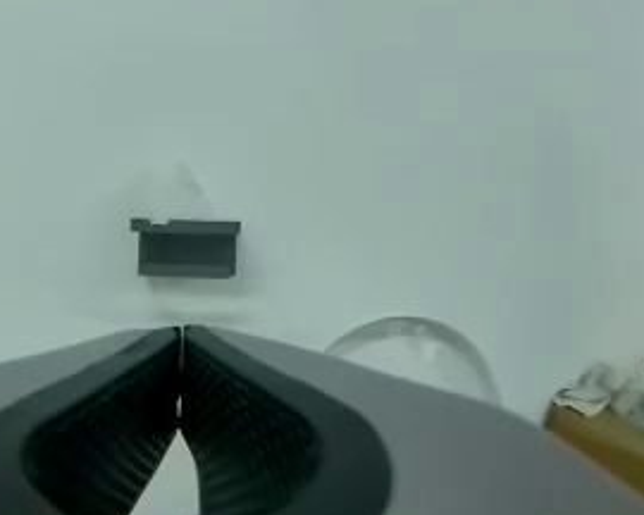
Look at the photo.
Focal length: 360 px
Work out how far point (471, 256) is from the camera's viewpoint. Answer in cm. Number only. 82.5
How far into the scene is point (189, 51), counting from the camera, in cm? Number only. 61.3
How far back from the lens is point (96, 325), in cm? Number only. 62.1
How far back from the lens is point (394, 5), in cm? Number only. 74.0
Quick check: how far is point (82, 220) from point (189, 51), in cm? Number only. 41.5
